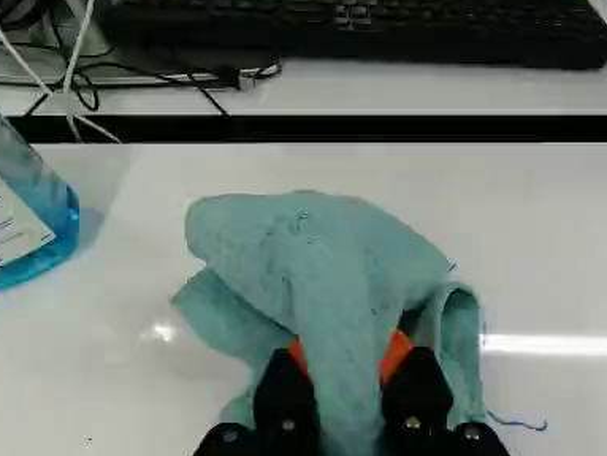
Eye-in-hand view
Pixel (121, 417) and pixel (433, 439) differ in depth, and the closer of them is pixel (433, 439).
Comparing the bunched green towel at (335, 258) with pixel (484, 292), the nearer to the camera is the bunched green towel at (335, 258).
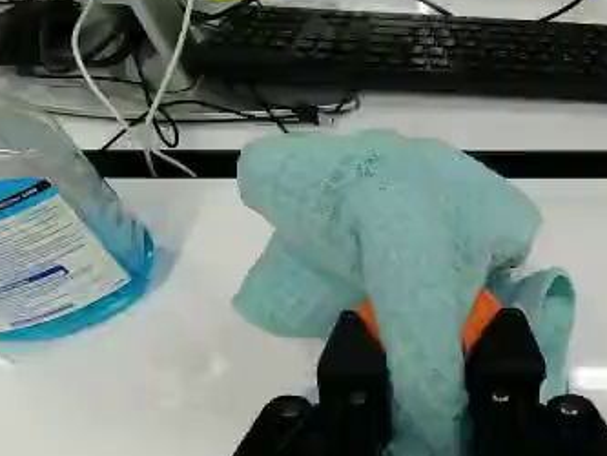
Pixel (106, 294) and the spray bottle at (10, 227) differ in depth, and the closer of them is the spray bottle at (10, 227).
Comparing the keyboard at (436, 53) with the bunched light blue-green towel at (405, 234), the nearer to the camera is the bunched light blue-green towel.
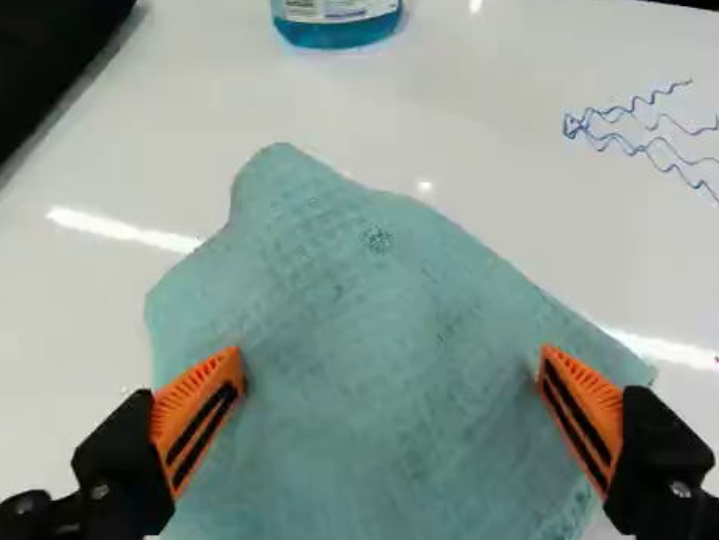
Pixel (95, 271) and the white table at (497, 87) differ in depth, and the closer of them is pixel (95, 271).
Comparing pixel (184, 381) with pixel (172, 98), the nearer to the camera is pixel (184, 381).
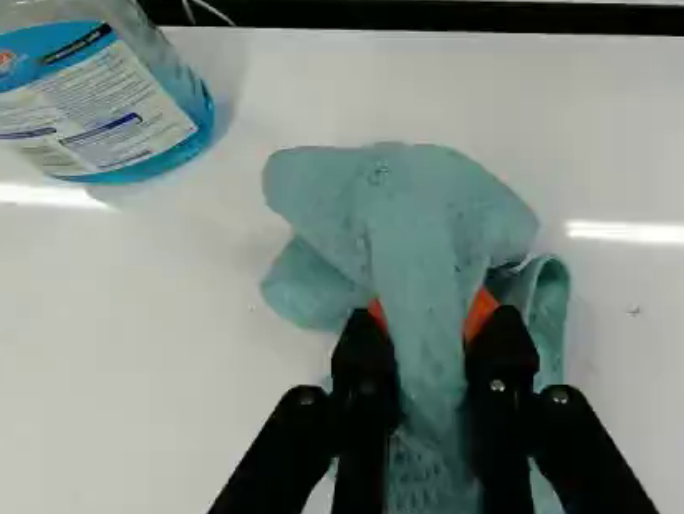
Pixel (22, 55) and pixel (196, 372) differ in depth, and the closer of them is pixel (22, 55).
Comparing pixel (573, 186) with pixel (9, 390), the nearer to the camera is pixel (573, 186).
